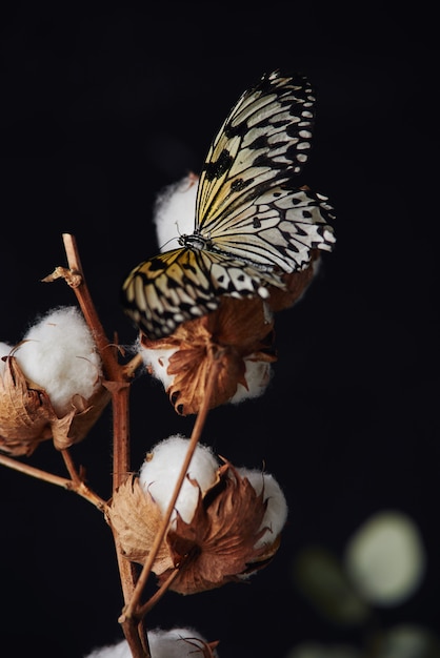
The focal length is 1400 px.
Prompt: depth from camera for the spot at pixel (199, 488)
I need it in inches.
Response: 18.9in.

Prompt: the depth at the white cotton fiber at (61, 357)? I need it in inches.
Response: 19.7in.

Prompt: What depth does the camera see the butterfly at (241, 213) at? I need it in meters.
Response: 0.505m.

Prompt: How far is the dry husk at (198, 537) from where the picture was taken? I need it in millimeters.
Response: 476mm.

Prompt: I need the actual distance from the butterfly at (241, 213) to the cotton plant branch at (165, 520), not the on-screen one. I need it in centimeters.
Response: 12.1cm.

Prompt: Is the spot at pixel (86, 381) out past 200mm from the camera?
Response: Yes.

